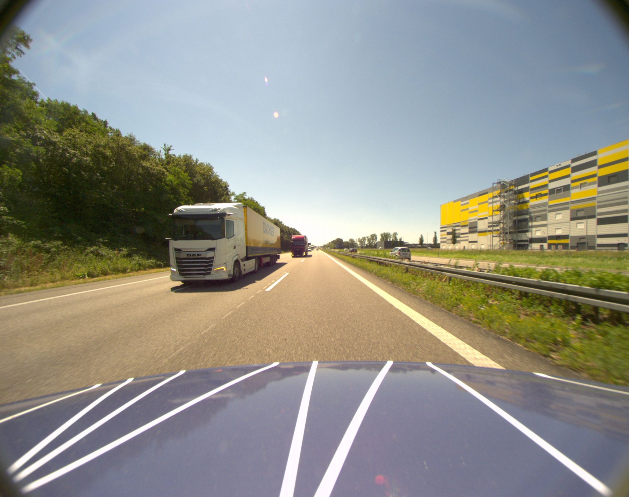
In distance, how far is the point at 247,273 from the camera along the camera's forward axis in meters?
12.4

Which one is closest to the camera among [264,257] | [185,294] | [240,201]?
[185,294]

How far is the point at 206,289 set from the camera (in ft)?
31.0

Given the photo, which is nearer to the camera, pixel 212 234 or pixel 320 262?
pixel 212 234

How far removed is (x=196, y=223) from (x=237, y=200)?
5028 centimetres

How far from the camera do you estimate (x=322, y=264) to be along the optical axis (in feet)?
71.9

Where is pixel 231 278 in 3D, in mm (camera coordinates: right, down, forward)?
(-3782, 1249, 9914)

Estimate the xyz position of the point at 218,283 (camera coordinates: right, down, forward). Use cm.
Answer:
(-482, 162, 1096)

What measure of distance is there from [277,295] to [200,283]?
12.0 ft

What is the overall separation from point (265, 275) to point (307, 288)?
5.77 m

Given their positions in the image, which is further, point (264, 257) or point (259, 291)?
point (264, 257)

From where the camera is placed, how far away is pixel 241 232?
11.6 m

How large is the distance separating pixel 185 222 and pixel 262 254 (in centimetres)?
690

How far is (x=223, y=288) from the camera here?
9.60m

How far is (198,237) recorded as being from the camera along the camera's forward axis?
963 cm

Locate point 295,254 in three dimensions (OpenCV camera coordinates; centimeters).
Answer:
(-351, 59, 3867)

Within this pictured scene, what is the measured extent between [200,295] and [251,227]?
231 inches

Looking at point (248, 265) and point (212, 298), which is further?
point (248, 265)

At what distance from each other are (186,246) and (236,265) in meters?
2.35

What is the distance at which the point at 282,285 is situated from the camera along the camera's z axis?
992 centimetres

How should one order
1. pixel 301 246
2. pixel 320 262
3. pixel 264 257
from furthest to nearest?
pixel 301 246 → pixel 320 262 → pixel 264 257

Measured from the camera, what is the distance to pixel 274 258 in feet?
71.2

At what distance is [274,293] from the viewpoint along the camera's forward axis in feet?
27.0
